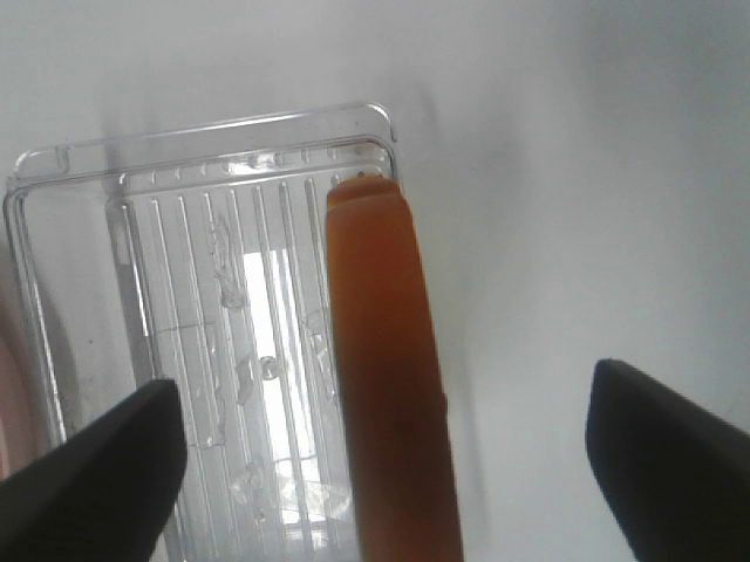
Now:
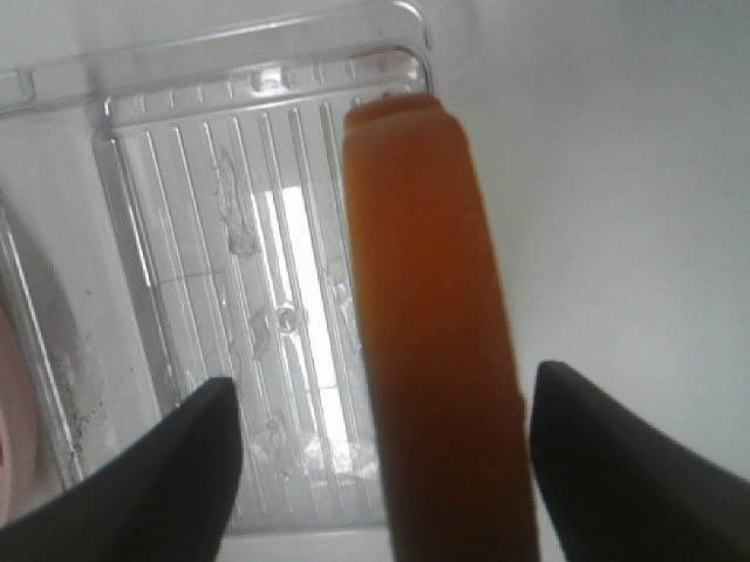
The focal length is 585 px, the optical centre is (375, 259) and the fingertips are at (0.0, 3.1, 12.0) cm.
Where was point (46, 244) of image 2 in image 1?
[60, 296]
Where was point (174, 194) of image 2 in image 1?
[174, 254]
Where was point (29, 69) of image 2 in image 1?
[65, 147]
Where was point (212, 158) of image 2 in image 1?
[210, 223]
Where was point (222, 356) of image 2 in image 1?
[208, 401]
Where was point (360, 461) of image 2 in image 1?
[331, 502]
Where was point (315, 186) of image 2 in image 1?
[299, 249]
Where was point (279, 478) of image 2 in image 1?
[256, 518]
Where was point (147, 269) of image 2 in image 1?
[145, 320]
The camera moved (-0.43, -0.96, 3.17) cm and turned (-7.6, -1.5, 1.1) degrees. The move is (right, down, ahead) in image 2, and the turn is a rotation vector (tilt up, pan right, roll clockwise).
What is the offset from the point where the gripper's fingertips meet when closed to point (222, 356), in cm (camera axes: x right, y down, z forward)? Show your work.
In image 1: (208, 401)
Lens distortion: small
With the camera's turn undone = (208, 401) rotated by (7.6, 1.5, -1.1) degrees = (230, 323)
Disparity in y = 323 - 356 = -33 px
Pixels from centre = 323 - 259 = 64 px
Depth = (focal length * move down - pixels from centre * move ahead) / disparity = (585 * (-0.96) - 64 * 3.17) / (-33) = (-561.6 - 202.88) / (-33) = -764.48 / (-33) = 23.2 cm
Right of the camera = (x - centre x) * depth / focal length = (222 - 375) * 23.2 / 585 = -6.1 cm
Down from the camera = (y - centre y) * depth / focal length = (356 - 259) * 23.2 / 585 = 3.8 cm
Offset = (right, down, depth) - fingertips = (-6.1, 3.8, 23.2) - (0.0, 3.1, 12.0) = (-6.1, 0.7, 11.2) cm
Is that point where the fingertips would close? no
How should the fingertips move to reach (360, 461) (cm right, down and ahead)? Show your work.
In image 1: (331, 502)
Lens distortion: small
With the camera's turn undone = (331, 502) rotated by (7.6, 1.5, -1.1) degrees = (352, 416)
Disparity in y = 416 - 461 = -45 px
Pixels from centre = 416 - 259 = 157 px
Depth = (focal length * move down - pixels from centre * move ahead) / disparity = (585 * (-0.96) - 157 * 3.17) / (-45) = (-561.6 - 497.69) / (-45) = -1059.29 / (-45) = 23.5 cm
Right of the camera = (x - centre x) * depth / focal length = (360 - 375) * 23.5 / 585 = -0.6 cm
Down from the camera = (y - centre y) * depth / focal length = (461 - 259) * 23.5 / 585 = 8.1 cm
Offset = (right, down, depth) - fingertips = (-0.6, 8.1, 23.5) - (0.0, 3.1, 12.0) = (-0.6, 5.0, 11.5) cm
Is that point where the fingertips would close? no
